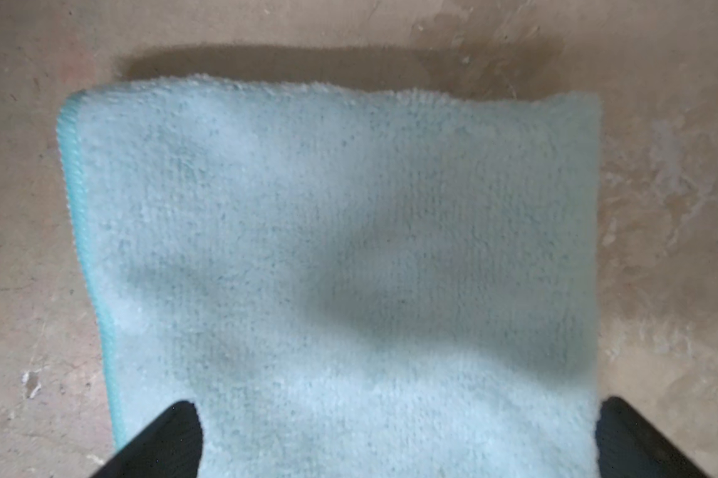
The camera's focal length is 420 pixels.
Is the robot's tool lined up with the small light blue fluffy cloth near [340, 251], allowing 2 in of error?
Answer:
Yep
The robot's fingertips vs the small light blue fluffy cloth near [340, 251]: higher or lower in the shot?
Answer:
The robot's fingertips are lower in the shot.
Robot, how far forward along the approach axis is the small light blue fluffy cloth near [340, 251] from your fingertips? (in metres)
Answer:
0.040 m in the pointing direction.
